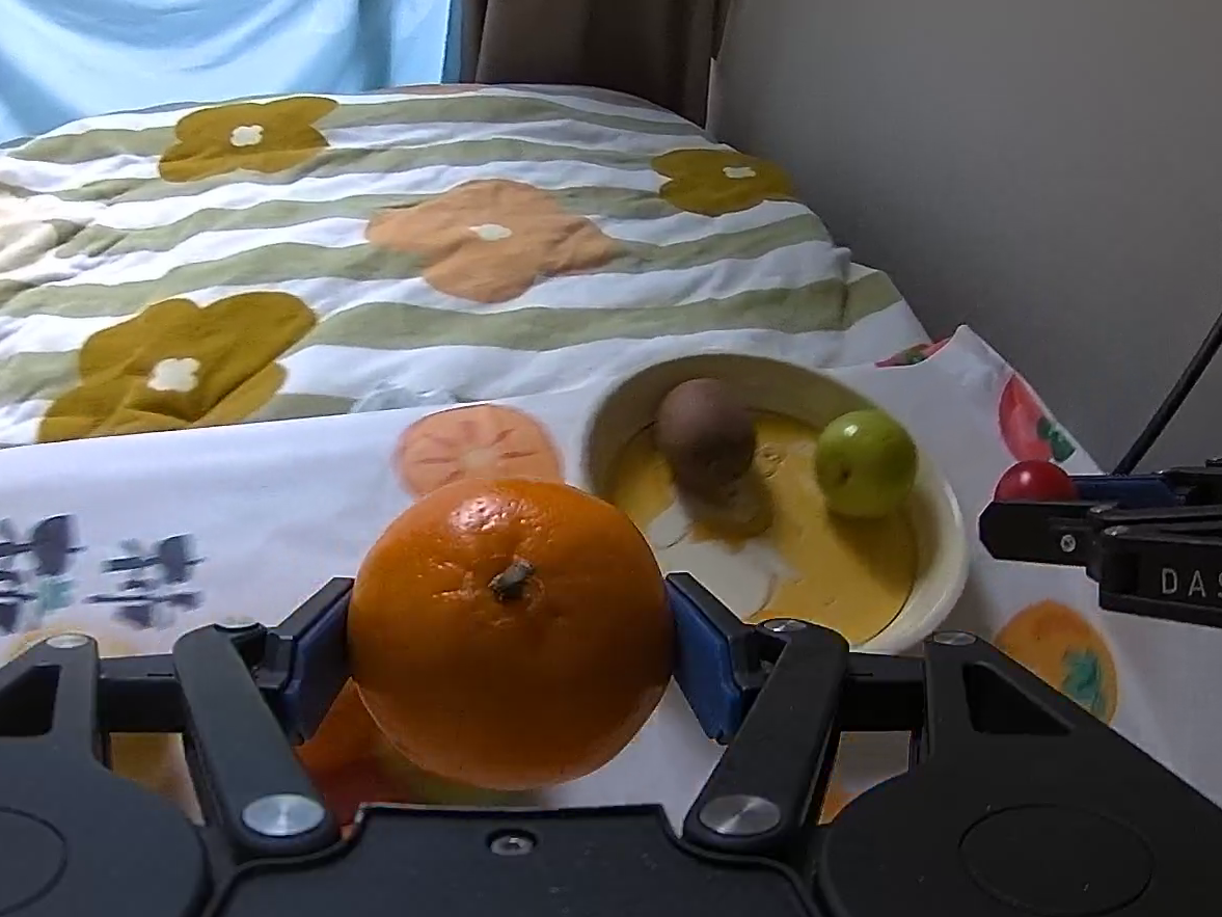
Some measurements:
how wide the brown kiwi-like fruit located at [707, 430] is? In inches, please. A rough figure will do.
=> About 2 in across.
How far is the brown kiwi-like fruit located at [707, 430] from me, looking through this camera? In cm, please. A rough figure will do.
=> Roughly 37 cm.
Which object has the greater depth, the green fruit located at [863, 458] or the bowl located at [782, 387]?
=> Probably the bowl.
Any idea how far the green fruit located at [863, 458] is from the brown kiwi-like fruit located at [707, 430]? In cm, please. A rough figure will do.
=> Roughly 8 cm in a straight line.
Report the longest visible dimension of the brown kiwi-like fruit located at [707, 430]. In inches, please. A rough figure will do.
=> around 3 in
